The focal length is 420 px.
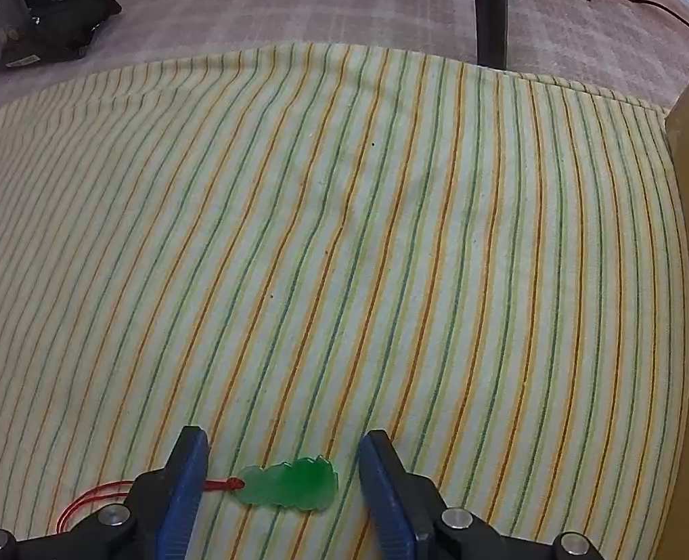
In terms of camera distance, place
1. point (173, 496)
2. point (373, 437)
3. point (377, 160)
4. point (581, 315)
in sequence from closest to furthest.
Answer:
1. point (173, 496)
2. point (373, 437)
3. point (581, 315)
4. point (377, 160)

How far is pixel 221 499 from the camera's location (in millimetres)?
114

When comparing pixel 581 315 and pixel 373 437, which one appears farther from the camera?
pixel 581 315

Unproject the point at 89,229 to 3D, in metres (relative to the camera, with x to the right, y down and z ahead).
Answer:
(-0.112, -0.025, 0.160)

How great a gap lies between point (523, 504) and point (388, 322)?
7.5 cm

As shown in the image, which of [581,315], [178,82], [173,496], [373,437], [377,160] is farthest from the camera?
[178,82]

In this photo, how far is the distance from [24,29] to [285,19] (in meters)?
0.19

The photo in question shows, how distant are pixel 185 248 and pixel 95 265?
0.141ft

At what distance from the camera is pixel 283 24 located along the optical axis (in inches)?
8.31

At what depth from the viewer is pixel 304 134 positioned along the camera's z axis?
169mm

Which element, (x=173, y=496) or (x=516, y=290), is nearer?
(x=173, y=496)

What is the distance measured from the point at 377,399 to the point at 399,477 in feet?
0.12

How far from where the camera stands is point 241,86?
186 mm

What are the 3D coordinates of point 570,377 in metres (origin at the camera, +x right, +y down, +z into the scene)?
(0.078, 0.030, 0.123)

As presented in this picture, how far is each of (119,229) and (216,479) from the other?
0.364 feet

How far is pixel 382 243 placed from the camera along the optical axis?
0.15m

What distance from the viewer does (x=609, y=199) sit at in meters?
0.15

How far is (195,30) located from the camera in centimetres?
21.9

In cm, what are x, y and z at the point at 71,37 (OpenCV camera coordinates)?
(-18.8, -18.9, 22.0)

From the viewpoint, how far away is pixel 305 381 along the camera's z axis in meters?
0.13

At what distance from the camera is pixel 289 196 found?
0.16 metres

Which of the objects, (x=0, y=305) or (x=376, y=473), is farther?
(x=0, y=305)

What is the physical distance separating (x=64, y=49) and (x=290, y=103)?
0.20 m
